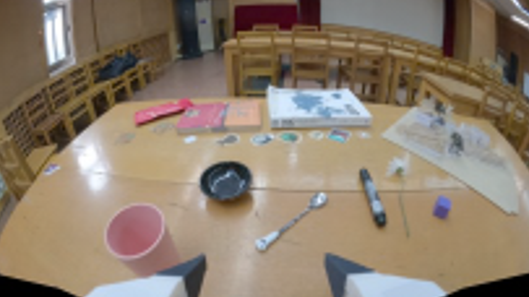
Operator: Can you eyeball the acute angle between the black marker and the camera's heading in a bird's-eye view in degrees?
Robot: 3°
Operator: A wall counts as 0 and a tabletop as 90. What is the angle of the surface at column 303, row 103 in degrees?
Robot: 87°
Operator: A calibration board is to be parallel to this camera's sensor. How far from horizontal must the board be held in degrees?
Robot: 56°
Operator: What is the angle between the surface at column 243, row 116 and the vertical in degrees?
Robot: 89°
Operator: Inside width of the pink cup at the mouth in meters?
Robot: 0.074 m
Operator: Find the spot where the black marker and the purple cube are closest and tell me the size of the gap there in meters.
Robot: 0.115 m
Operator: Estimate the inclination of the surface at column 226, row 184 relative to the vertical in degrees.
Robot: 83°
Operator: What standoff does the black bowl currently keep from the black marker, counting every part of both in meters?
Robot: 0.204 m
